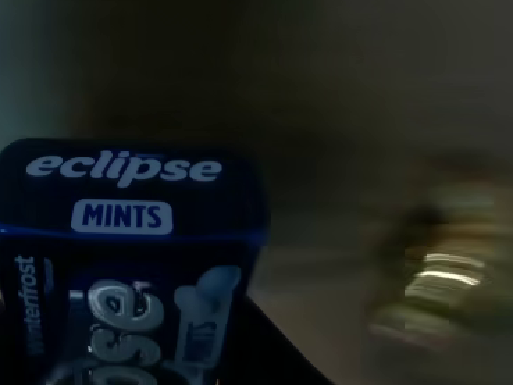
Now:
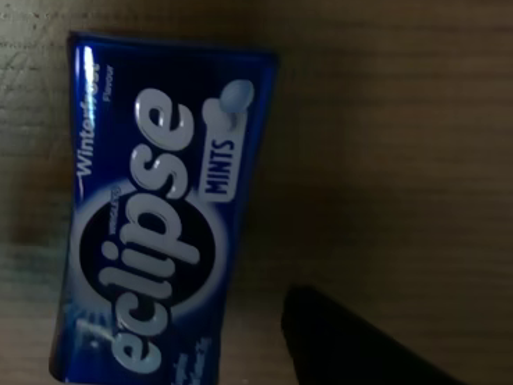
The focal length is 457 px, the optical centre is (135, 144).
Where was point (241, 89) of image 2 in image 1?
moved
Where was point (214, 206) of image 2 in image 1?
moved
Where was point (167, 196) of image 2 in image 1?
moved
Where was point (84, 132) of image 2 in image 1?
moved
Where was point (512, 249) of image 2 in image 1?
out of view
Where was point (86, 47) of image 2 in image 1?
moved
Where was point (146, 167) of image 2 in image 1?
moved
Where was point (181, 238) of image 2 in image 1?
moved
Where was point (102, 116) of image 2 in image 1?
moved
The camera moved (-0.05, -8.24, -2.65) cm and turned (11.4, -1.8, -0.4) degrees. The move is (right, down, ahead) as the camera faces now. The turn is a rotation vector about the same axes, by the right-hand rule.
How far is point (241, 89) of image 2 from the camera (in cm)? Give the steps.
Match in image 1: it moved, so can't triangulate
Depth by eye ≈ 8.0 cm
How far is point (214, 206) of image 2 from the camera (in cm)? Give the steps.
Match in image 1: it moved, so can't triangulate
Depth by eye ≈ 8.4 cm
